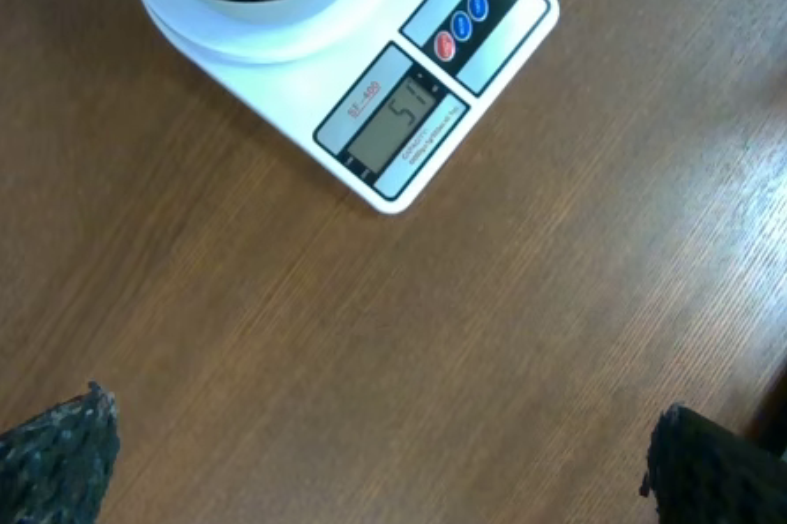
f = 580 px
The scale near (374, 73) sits 238 mm from the gripper's fingertips.
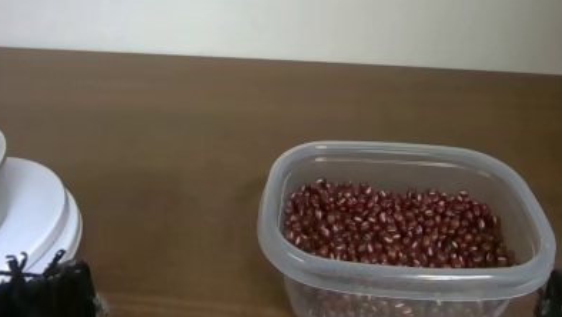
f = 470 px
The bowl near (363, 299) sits 157 mm from the gripper's fingertips.
